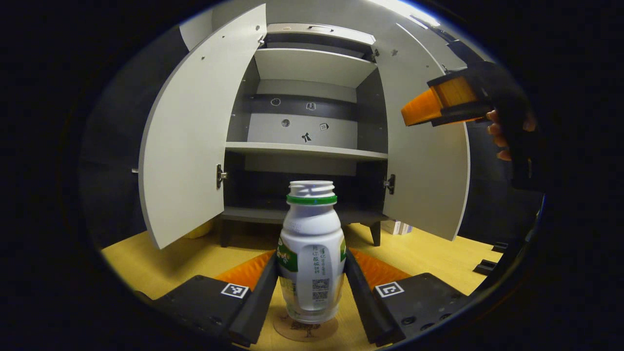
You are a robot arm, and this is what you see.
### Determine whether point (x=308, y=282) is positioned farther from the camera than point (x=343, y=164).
no

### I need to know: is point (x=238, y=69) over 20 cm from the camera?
yes

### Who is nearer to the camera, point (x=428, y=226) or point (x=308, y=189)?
point (x=308, y=189)

